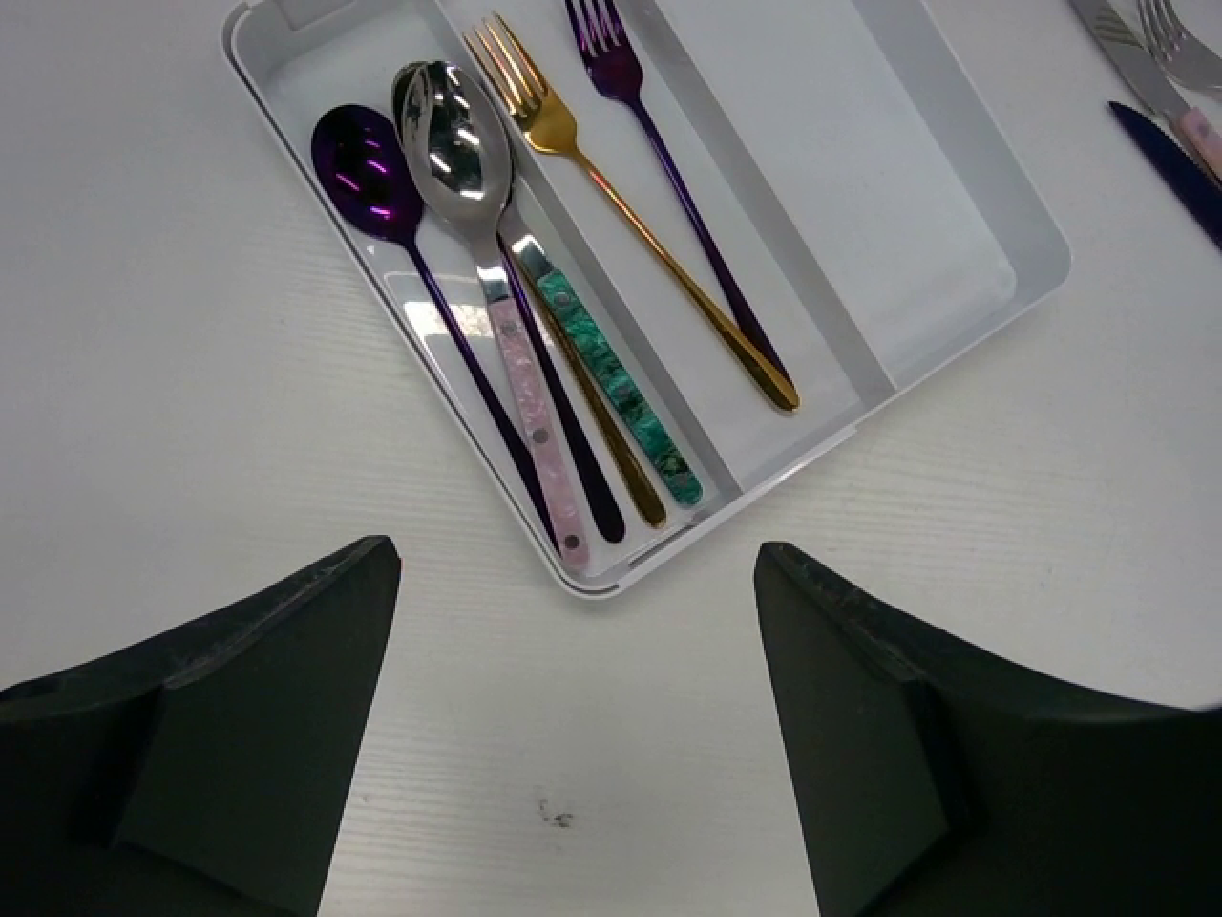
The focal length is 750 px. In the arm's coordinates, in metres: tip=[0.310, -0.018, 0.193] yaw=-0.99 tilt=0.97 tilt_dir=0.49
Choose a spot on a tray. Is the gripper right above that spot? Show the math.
Tray: pixel (955, 230)
Going straight down, the gripper lands at: (539, 544)
Gap right in the picture: about 0.195 m
Gap up in the picture: about 0.148 m
Picture right, in the arm's axes = (cos(yaw), sin(yaw)) = (cos(-0.99), sin(-0.99)) = (0.549, -0.836)
Picture up, in the arm's axes = (-sin(yaw), cos(yaw)) = (0.836, 0.549)
Move = gap right * picture right + gap up * picture up = 0.195 * (0.549, -0.836) + 0.148 * (0.836, 0.549) = (0.231, -0.082) m
Goal = tip + move = (0.310, -0.018) + (0.231, -0.082) = (0.541, -0.100) m
Length of the move = sqrt(0.231^2 + (-0.082)^2) = 0.245 m
Lined up (within 0.02 m)? 0.245 >= 0.02, so no
